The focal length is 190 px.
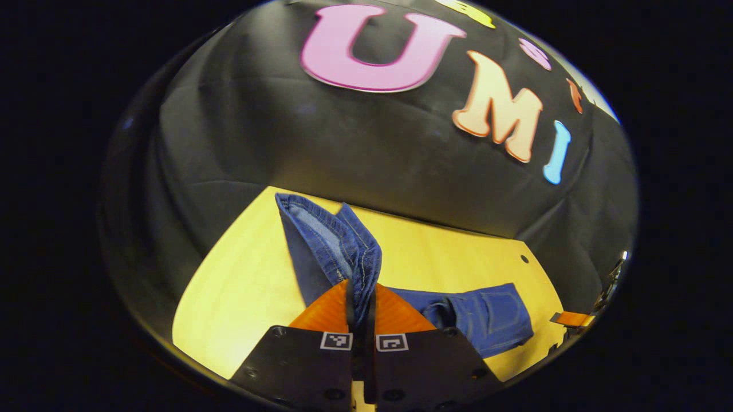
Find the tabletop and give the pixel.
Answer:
(524,258)

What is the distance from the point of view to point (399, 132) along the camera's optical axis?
1.179 feet

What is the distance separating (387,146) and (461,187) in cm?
22.0

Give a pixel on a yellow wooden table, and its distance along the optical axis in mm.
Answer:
(240,286), 230 mm

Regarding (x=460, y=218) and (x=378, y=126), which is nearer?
(x=378, y=126)

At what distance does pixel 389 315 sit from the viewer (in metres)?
0.090

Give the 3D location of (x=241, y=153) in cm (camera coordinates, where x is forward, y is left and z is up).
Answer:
(39.6, 34.1, 17.3)

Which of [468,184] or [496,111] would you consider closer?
[496,111]

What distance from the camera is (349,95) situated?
12.20 inches

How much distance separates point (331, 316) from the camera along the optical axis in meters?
0.088

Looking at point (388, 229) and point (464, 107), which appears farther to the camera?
point (388, 229)

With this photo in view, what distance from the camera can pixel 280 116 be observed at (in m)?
0.338

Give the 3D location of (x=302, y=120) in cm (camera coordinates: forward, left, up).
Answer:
(34.9, 14.3, 22.6)

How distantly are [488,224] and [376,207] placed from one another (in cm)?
36.0

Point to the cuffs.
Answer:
(332, 240)

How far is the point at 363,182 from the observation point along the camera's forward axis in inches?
18.06

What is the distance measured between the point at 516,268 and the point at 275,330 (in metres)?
0.682

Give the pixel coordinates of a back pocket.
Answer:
(492,317)

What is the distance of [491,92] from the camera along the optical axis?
252 mm

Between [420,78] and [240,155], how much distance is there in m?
0.492

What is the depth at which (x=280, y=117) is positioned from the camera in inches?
13.34
